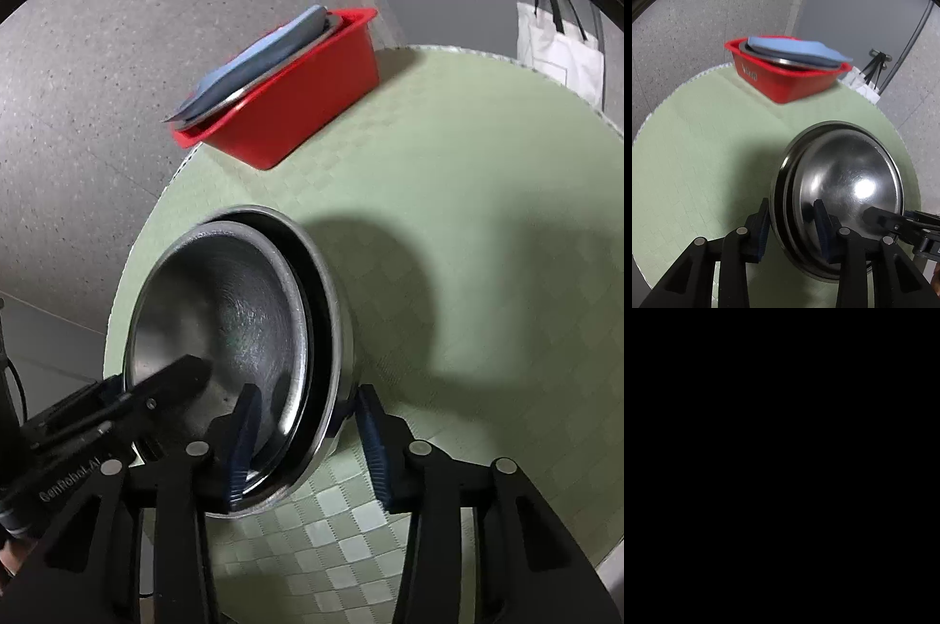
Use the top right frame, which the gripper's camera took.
Checking: how far is point x=757, y=242 from point x=826, y=201? Report lengths in millimeters. Reply in plain English.
Roughly 80 mm.

Checking: how far is point x=900, y=211 from point x=856, y=149? Report lengths in millimeters. Reply in plain English.
Roughly 102 mm.

Checking: how far is point x=879, y=176 from point x=831, y=188? Report lengths in millimeters. Reply in plain English.
Roughly 69 mm.

How far is point x=900, y=211 from where the picture was taken? Report lengths in millimeters. Reply in plain English.
I'd say 133 mm.

Estimate depth: point x=879, y=176. Report lengths in millimeters. Reply in plain English.
Somewhere near 148 mm.

Point x=856, y=149 or point x=757, y=242, farther from camera? Reply in plain English.
That's point x=856, y=149.

